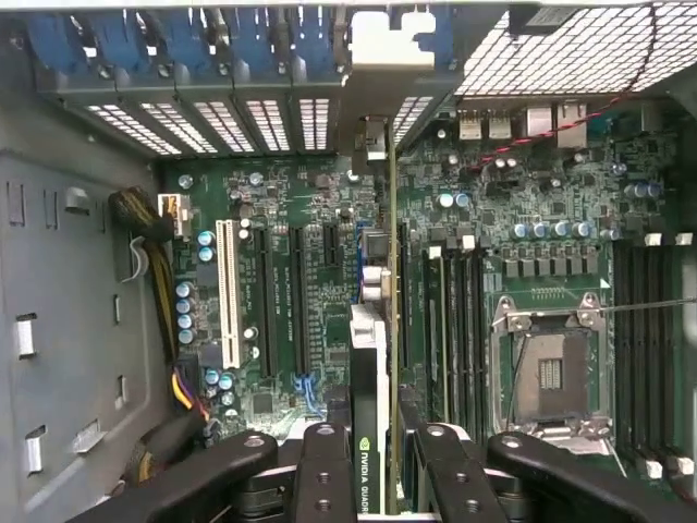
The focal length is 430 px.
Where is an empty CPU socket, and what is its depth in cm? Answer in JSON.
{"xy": [551, 377], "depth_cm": 27.3}
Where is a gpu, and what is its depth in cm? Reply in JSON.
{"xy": [370, 371], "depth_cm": 13.5}
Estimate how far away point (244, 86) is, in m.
0.152
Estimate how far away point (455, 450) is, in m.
0.098
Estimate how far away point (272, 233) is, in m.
0.260
